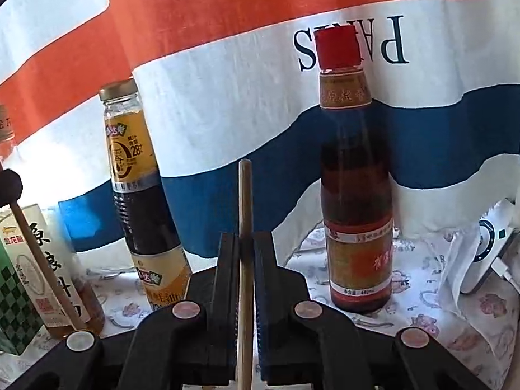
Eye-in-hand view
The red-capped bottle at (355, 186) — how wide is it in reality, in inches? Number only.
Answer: 2.2
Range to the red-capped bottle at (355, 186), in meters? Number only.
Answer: 0.269
